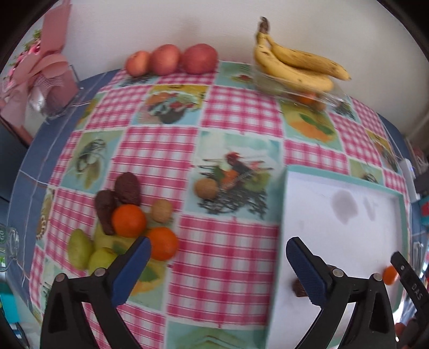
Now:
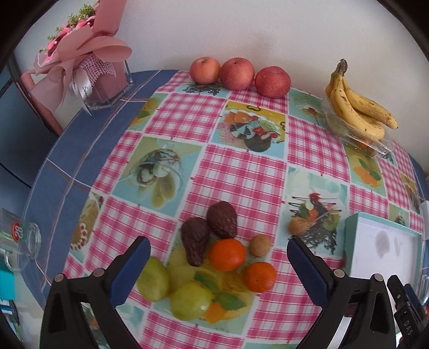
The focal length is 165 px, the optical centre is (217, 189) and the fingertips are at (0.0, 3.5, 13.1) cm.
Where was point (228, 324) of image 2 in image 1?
[146, 297]
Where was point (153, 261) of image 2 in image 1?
[77, 233]
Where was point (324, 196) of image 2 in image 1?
[246, 155]
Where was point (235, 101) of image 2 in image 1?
[160, 84]
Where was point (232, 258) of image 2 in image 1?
[127, 222]
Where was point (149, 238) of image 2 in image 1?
[82, 216]
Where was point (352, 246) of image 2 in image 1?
[283, 207]
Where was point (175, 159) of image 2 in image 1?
[103, 146]
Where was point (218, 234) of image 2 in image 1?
[122, 203]
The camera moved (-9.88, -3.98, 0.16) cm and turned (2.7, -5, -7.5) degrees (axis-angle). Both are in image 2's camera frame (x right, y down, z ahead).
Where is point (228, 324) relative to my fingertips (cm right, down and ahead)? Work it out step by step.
Same point in image 1: (146, 297)
Lens distortion: too large to triangulate
Depth ~ 14.7 cm
Right of the camera ~ 1.4 cm
Down from the camera ~ 16.0 cm
From the fingertips = (right, down, depth) - fingertips = (1.4, 16.0, 14.7) - (0.0, 3.5, 13.1) = (1.4, 12.5, 1.6) cm
If I closed now, would that point be between the fingertips? no
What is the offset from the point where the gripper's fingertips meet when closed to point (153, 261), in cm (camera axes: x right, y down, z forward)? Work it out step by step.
Same point in image 1: (77, 233)
Lens distortion: too large to triangulate
Depth ~ 15.7 cm
Right of the camera ~ -6.9 cm
Down from the camera ~ 7.9 cm
From the fingertips = (right, down, depth) - fingertips = (-6.9, 7.9, 15.7) - (0.0, 3.5, 13.1) = (-6.9, 4.4, 2.6) cm
If I closed now, would that point be between the fingertips? no
